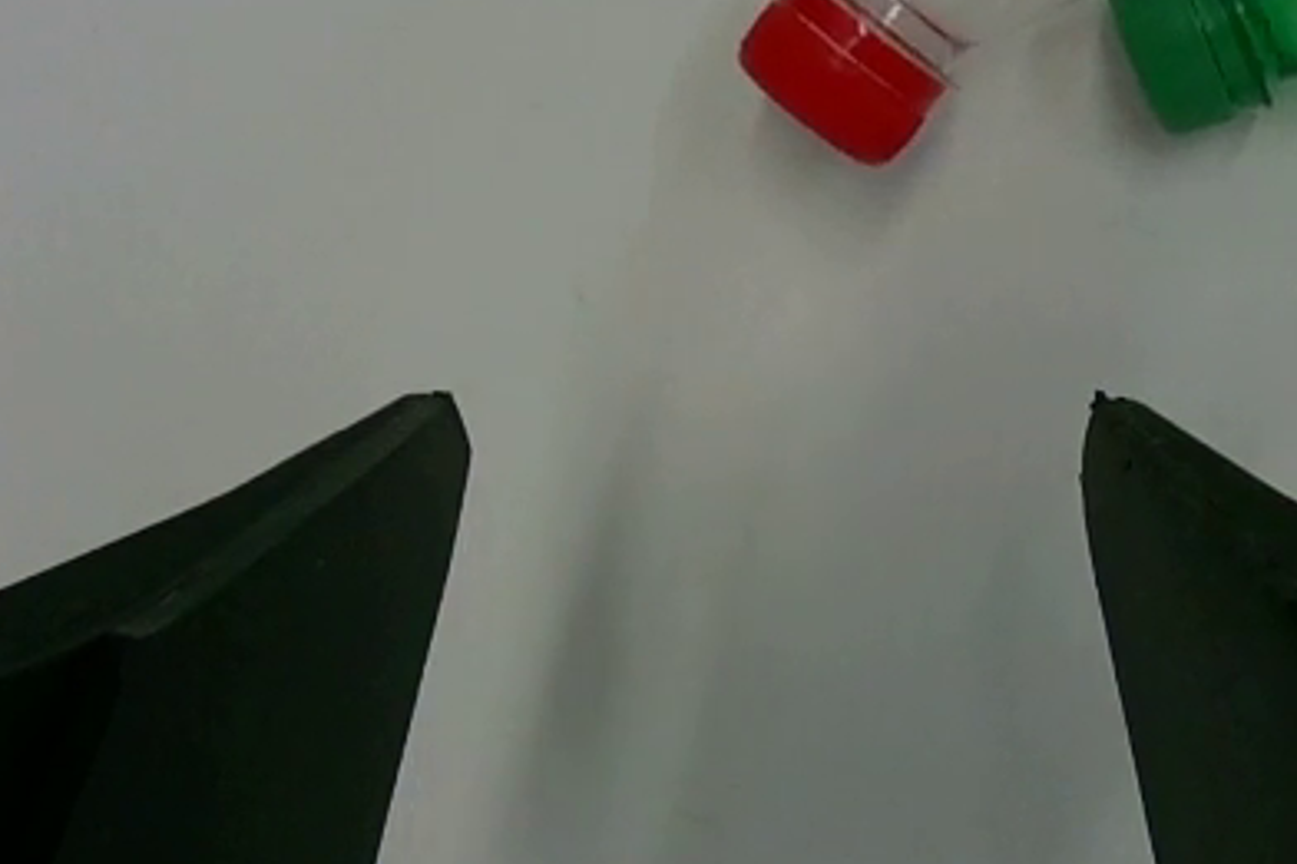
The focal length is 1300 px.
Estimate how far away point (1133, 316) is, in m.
0.243
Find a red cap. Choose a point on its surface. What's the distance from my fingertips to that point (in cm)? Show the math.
Where the fingertips would meet: at (760, 434), depth ≈ 14.9 cm
Red cap: at (842, 71), depth ≈ 19.9 cm
Forward = object depth − fingertip depth = 19.9 − 14.9 = 5.0 cm
Right of the fingertips ≈ 1.0 cm
Down from the fingertips ≈ -4.9 cm
Straight-line distance = √(forward² + right² + down²) = √(5.0² + 1.0² + (-4.9)²) = 7.1 cm
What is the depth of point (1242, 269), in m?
0.240
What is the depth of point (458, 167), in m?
0.252
